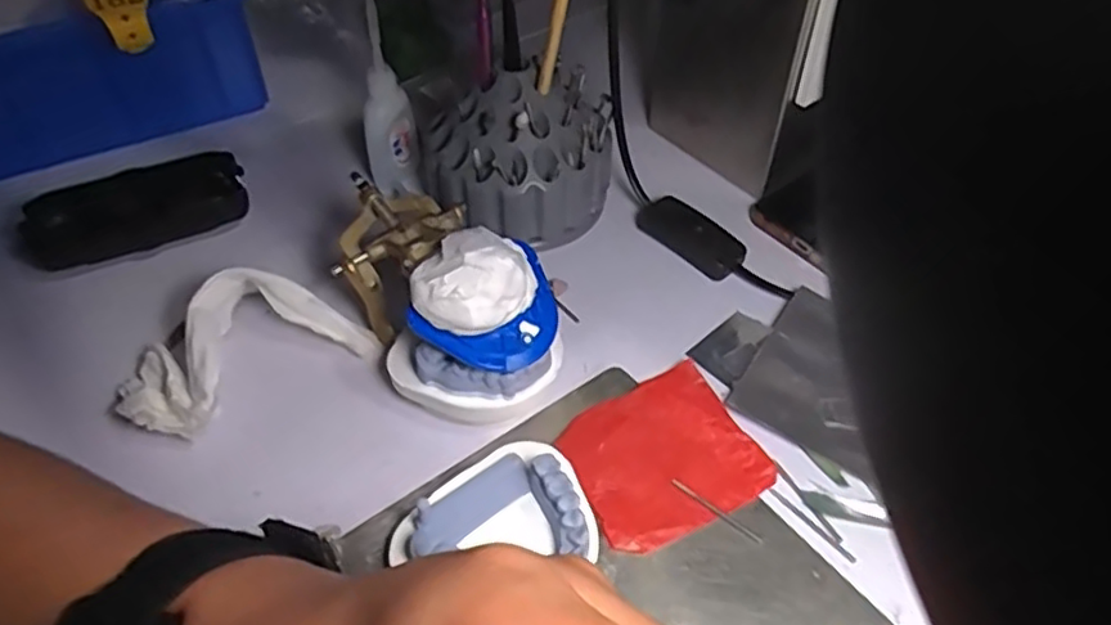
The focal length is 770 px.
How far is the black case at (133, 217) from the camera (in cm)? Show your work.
Opposite edges: (20, 239), (242, 182)
Actual size ≈ 13.1 cm
Apparent size = √((242 - 20)² + (239 - 182)²) = 229 px
Distance = focal length × actual size / apparent size = 770 × 13.1 / 229 = 44.0 cm
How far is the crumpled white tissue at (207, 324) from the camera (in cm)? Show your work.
Opposite edges: (115, 411), (342, 314)
Actual size ≈ 11.7 cm
Apparent size = √((342 - 115)² + (411 - 314)²) = 247 px
Distance = focal length × actual size / apparent size = 770 × 11.7 / 247 = 36.5 cm
